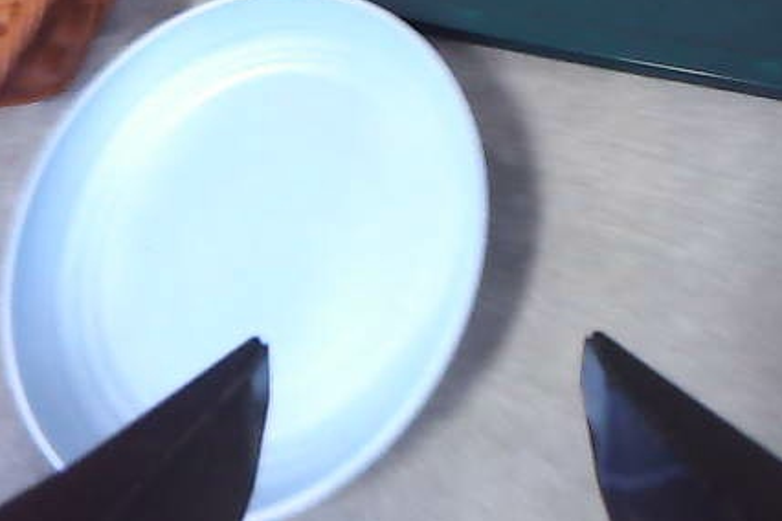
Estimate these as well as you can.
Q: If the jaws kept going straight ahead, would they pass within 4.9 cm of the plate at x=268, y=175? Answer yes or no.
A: no
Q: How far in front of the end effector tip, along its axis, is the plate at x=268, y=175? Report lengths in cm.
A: about 20.5 cm
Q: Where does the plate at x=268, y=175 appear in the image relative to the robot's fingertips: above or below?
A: above
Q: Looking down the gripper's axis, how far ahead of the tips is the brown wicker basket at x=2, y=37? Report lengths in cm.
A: about 21.9 cm
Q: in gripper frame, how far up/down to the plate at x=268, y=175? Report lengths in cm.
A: 5.3 cm down
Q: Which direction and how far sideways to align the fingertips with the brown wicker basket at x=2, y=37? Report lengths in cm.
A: 16.6 cm to the left
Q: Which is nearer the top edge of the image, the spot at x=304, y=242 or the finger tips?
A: the spot at x=304, y=242
